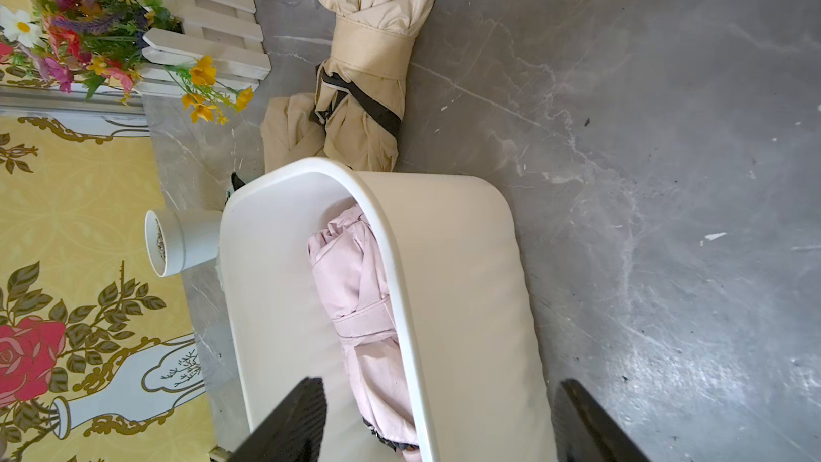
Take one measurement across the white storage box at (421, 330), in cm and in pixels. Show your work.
Real size ≈ 19.7 cm
Opposite edges: (238, 363), (530, 312)
Size in pixels = √((530 − 238)² + (363 − 312)²) = 296 px
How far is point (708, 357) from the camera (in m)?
0.18
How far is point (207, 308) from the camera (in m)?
0.64
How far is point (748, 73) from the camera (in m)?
0.16
